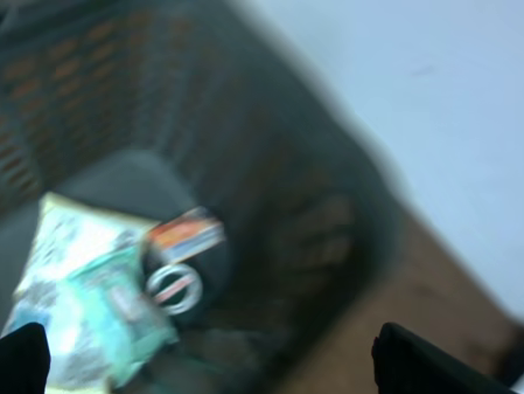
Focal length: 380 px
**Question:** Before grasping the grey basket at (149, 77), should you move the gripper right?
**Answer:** Nope

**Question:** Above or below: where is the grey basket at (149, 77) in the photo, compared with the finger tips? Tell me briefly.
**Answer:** The grey basket at (149, 77) appears above the finger tips in the photo.

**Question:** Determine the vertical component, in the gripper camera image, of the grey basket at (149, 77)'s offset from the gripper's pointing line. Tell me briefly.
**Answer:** It's 2.3cm up.

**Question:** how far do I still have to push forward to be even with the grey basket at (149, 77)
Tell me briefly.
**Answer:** Estimated 34.3cm.

